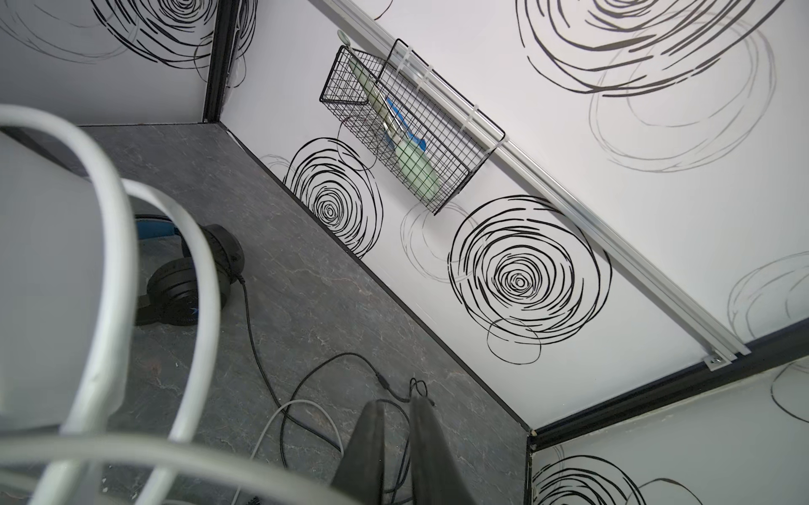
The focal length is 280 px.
1. Compute the lateral displacement of the black headphones @ (170, 302) from the center of the fingertips. (Unit: cm) Use a full sentence.
The TCP must translate sideways to align with the black headphones @ (170, 302), by 29.9cm to the left.
2. camera to the black headphones @ (170, 302) distance pls
(Unit: cm) Use a full sentence.
Looking through the camera, the black headphones @ (170, 302) is about 37.9cm away.
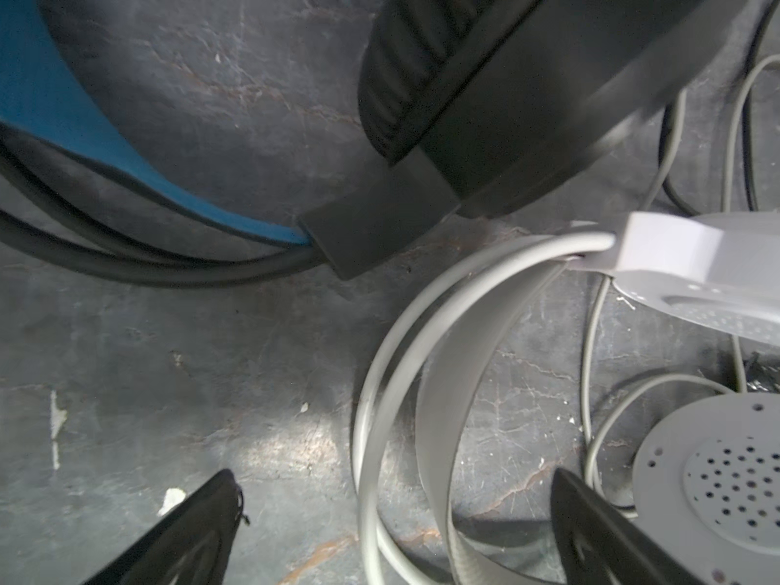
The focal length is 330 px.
3. Compute the lateral displacement of the black headphones @ (501, 90) from the center of the fingertips. (Unit: cm) Use a full sentence.
The TCP must translate sideways to align with the black headphones @ (501, 90), by 2.1cm to the right.
4. camera to the black headphones @ (501, 90) distance pls
(Unit: cm) Use a full sentence.
Looking through the camera, the black headphones @ (501, 90) is about 6.3cm away.
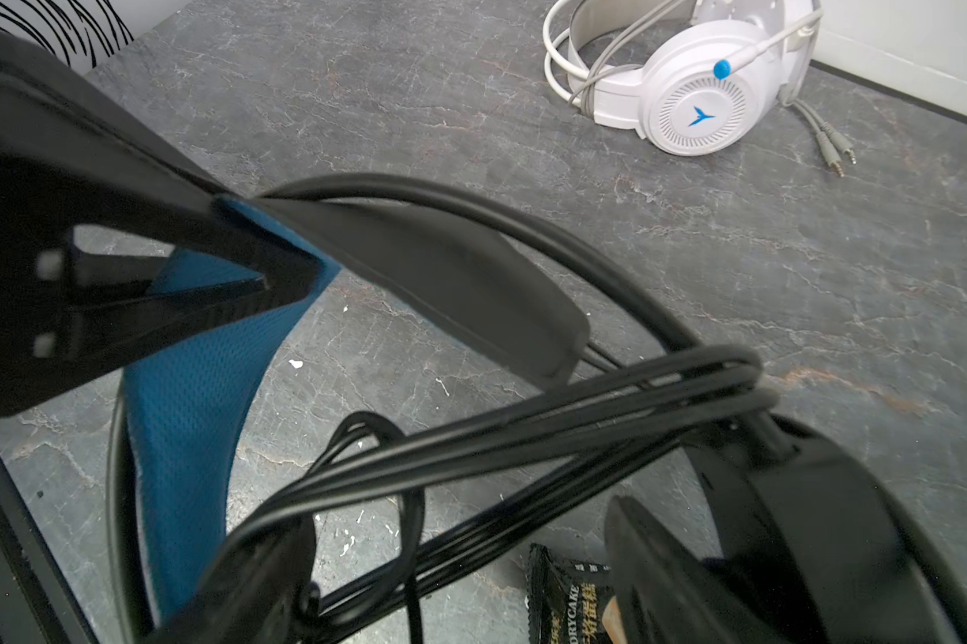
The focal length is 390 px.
5. Compute the lateral displacement of the small dark wrapper @ (569, 584) from the center of the fingertips. (Unit: cm) Use a full sentence.
The TCP must translate sideways to align with the small dark wrapper @ (569, 584), by 6.5cm to the right.
6. camera to the small dark wrapper @ (569, 584) distance pls
(Unit: cm) Use a full sentence.
Looking through the camera, the small dark wrapper @ (569, 584) is about 22.0cm away.
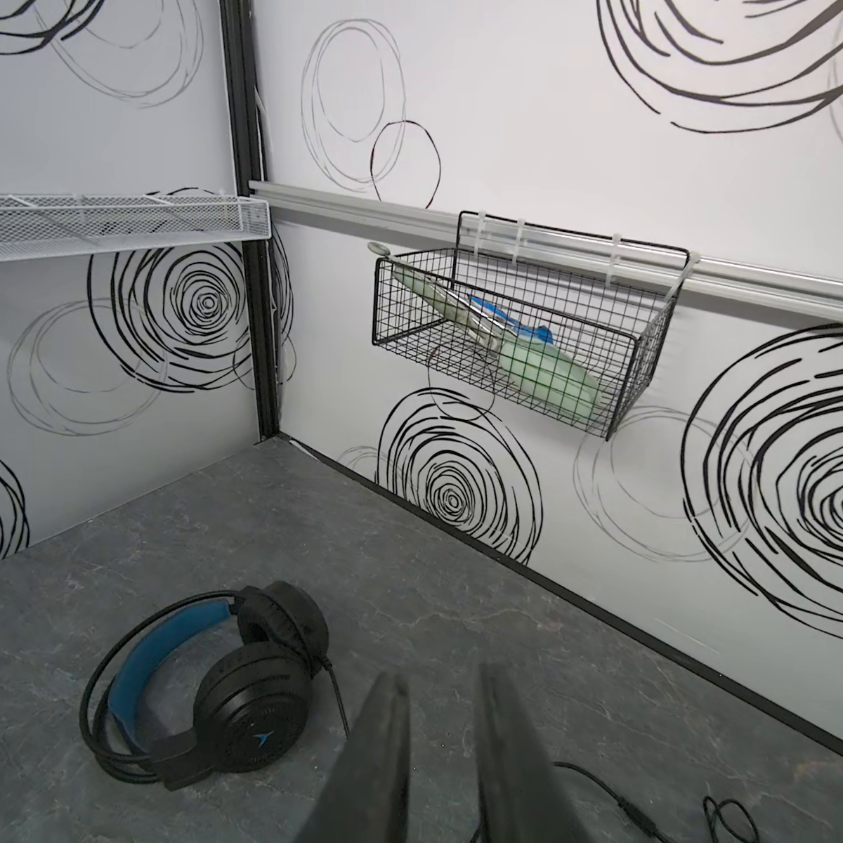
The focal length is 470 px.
7. Compute the lateral displacement of the black headphones @ (251, 704) from the center of the fingertips. (Unit: cm) Use a full sentence.
The TCP must translate sideways to align with the black headphones @ (251, 704), by 15.4cm to the left.
8. camera to the black headphones @ (251, 704) distance pls
(Unit: cm) Use a full sentence.
Looking through the camera, the black headphones @ (251, 704) is about 39.3cm away.
